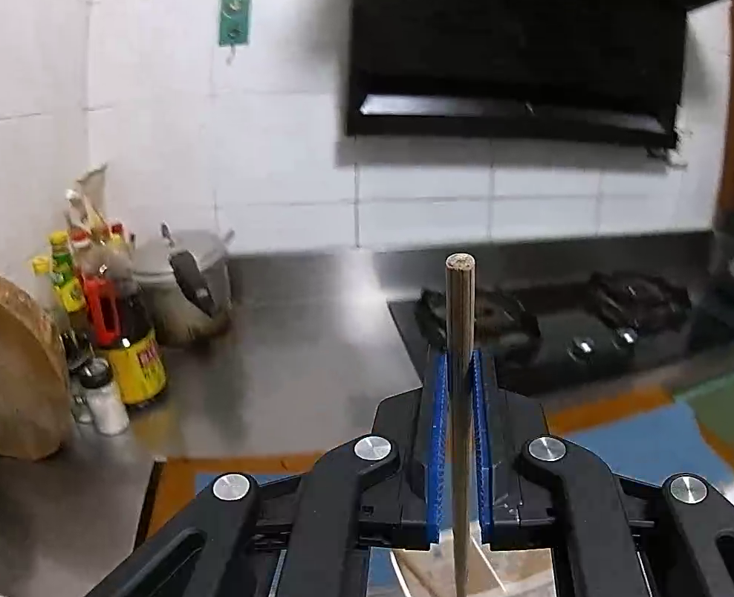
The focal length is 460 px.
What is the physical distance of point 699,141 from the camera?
1.08 meters

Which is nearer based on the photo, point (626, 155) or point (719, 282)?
point (719, 282)

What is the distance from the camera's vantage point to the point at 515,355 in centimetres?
84.0

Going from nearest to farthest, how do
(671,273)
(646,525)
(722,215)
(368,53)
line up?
(646,525), (368,53), (722,215), (671,273)

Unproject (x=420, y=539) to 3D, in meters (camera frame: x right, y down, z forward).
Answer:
(0.007, 0.043, 0.073)

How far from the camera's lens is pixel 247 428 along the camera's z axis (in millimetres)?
673

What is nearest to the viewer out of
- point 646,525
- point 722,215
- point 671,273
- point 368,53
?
point 646,525

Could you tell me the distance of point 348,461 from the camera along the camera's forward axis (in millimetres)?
86

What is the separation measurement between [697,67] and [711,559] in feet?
4.92

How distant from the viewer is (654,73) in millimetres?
896

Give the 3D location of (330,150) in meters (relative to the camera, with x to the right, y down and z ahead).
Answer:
(-0.089, -0.324, 0.983)

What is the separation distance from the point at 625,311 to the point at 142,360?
984mm

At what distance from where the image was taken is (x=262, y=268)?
1.05 meters

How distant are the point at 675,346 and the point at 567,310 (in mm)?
276

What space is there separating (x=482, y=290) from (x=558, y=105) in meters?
0.48

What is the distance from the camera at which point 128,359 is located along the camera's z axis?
0.66 metres

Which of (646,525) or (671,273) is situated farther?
(671,273)

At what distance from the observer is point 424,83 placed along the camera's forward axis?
89.6 centimetres

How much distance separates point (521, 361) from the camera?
0.82m

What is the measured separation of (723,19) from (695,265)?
84.6cm

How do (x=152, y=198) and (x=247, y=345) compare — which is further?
(x=152, y=198)

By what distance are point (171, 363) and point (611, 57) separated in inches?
46.76

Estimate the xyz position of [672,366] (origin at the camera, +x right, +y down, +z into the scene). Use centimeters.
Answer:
(58.4, 15.2, 74.4)
